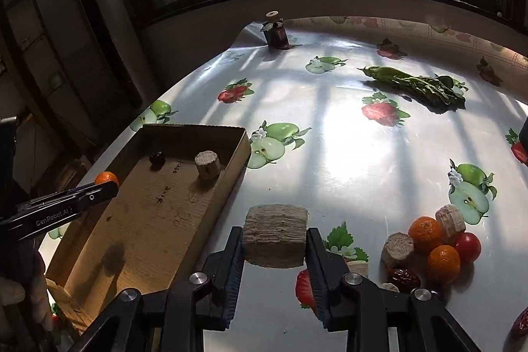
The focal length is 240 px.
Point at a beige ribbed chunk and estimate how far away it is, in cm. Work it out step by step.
Location: (275, 230)
Endpoints: (243, 233), (305, 238)
Size in the image = sqrt((305 - 243)^2 + (238 - 233)^2) = 62 px
True size: about 2.8 cm
Depth = focal length * true size / size in the image = 240 * 2.8 / 62 = 10.8 cm
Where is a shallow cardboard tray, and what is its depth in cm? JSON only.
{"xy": [141, 240], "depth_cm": 24.0}
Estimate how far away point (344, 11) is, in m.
0.940
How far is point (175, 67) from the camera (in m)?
1.700
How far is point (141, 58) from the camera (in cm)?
155.3
